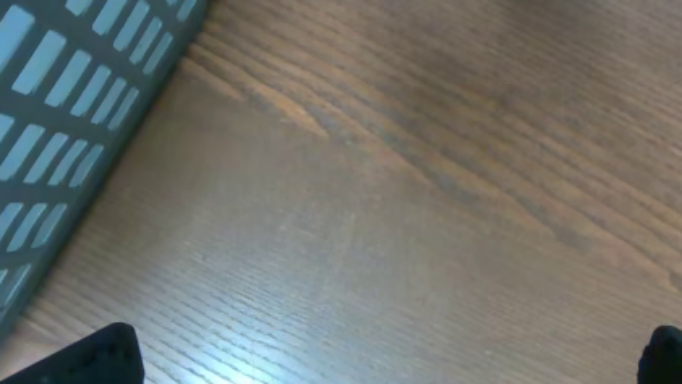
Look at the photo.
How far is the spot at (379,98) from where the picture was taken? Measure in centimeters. 34.5 centimeters
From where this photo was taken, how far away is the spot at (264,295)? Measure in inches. 13.2 inches
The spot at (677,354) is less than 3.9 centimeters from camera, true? no
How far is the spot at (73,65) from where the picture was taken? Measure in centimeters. 22.6 centimeters
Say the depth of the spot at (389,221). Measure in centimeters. 33.7 centimeters
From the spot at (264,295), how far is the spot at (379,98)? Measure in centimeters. 14.6 centimeters
